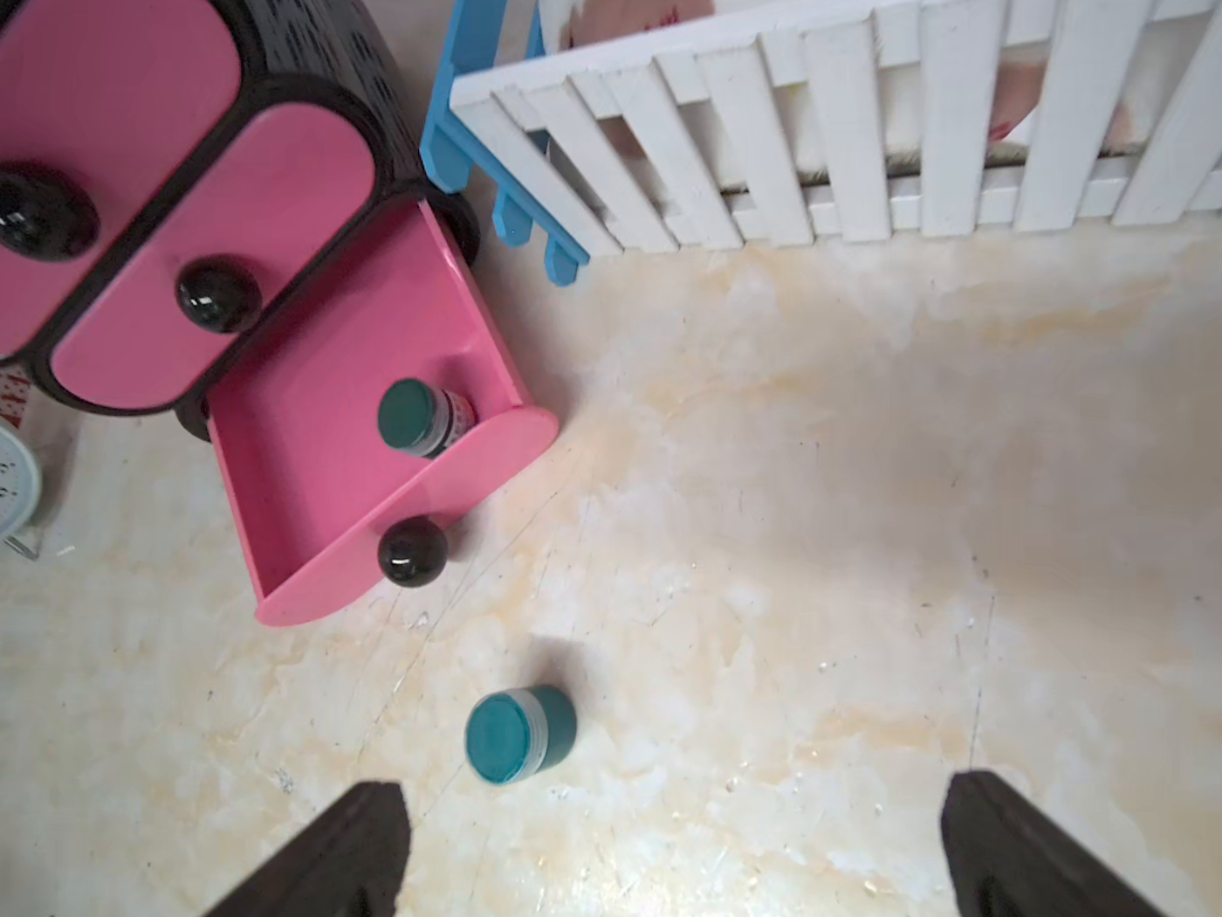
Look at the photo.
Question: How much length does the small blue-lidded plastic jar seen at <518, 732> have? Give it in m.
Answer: about 0.045m

